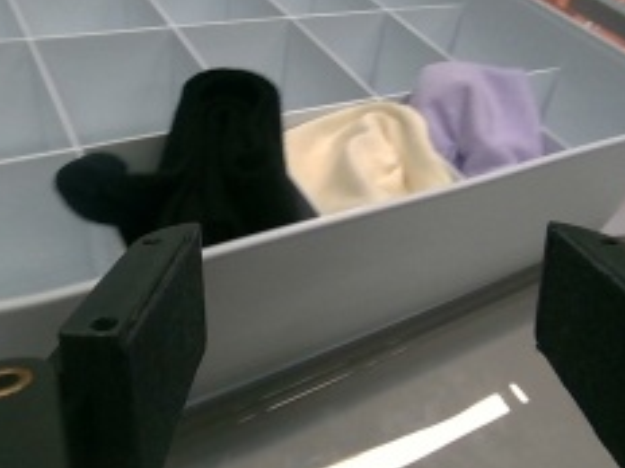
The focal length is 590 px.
how much deeper in the frame is the spot at pixel (x=502, y=391) than the tray located at (x=308, y=299)
Answer in m. A rough figure will do. Tell me briefly.
The spot at pixel (x=502, y=391) sits 0.04m further back.
Order the cream sock located at (x=362, y=151) and the black sock located at (x=214, y=165) by distance to the camera: which is closest? Tell me briefly.
The black sock, by the look of it.
I want to know how far the spot at pixel (x=119, y=332) is from the camera. Answer in m. A rough figure will do. Tell me briefly.
About 0.07m from the camera.
From the cream sock located at (x=362, y=151), how far is the black sock located at (x=214, y=165) in m? A rough figure will do. Tell me briefly.
I get 0.07m.
please estimate depth for the spot at pixel (x=540, y=369)
Answer in m. A rough figure will do. Tell me briefly.
The depth is 0.22m.
